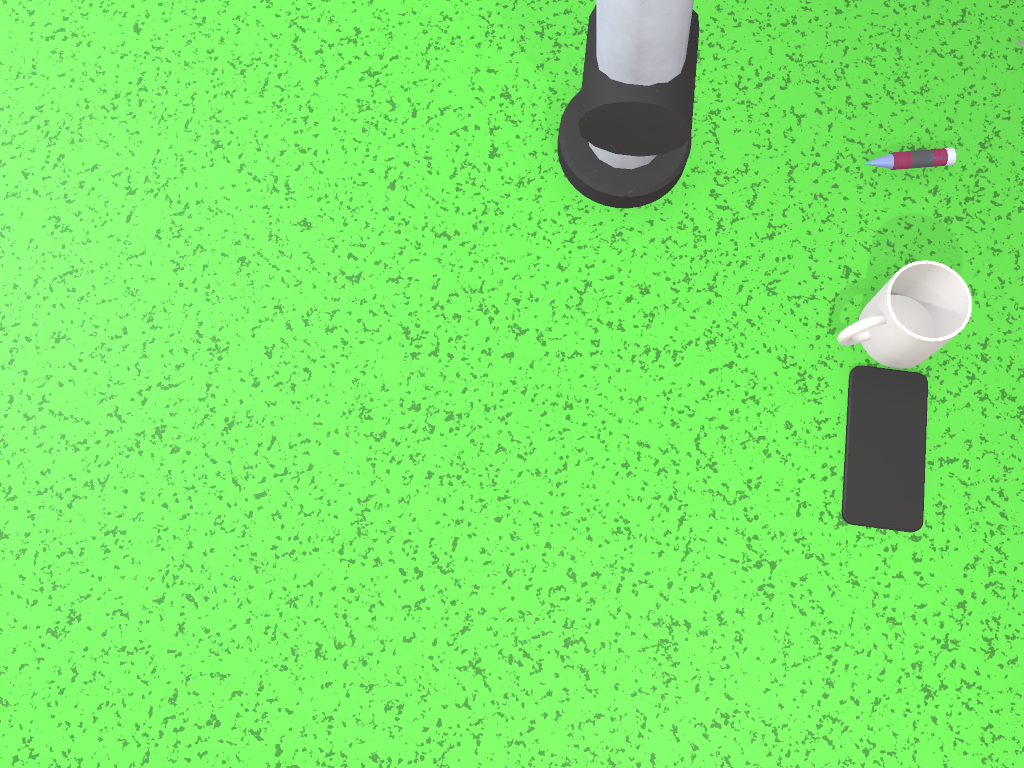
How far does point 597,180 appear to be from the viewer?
1.14m

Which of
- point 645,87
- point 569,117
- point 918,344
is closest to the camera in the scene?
point 645,87

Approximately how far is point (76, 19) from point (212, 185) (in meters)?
0.24

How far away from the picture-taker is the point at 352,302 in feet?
3.73

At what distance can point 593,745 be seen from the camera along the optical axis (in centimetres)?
103.3

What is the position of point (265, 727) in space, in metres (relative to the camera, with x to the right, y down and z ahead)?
(-0.215, 0.299, 1.032)

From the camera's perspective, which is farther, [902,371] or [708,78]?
[708,78]

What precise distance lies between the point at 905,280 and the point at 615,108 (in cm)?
32.9

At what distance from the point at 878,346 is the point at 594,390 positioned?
268 mm

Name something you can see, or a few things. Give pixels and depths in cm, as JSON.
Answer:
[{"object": "mug", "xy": [918, 308], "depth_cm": 114.3}]

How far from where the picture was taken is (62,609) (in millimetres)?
1056

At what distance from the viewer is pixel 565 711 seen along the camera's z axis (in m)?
1.04

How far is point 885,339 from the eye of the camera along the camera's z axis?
108.7cm

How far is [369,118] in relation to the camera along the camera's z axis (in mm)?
1191

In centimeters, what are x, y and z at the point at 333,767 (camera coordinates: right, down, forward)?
(-15.4, 33.1, 102.4)

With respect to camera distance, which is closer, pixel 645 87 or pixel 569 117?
pixel 645 87

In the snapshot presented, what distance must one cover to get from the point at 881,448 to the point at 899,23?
457mm

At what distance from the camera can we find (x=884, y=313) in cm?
106.6
